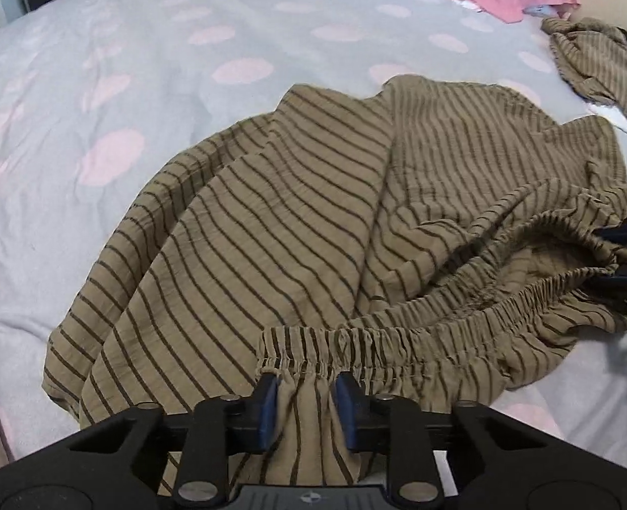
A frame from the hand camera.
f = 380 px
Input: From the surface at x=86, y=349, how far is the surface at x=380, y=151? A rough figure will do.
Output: 0.24 m
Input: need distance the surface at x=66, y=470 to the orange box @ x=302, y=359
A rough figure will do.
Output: not in view
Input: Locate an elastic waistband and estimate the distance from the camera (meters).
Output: x=400, y=353, 0.19 m
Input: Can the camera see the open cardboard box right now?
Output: nope
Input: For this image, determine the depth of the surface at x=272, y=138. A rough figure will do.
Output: 0.30 m
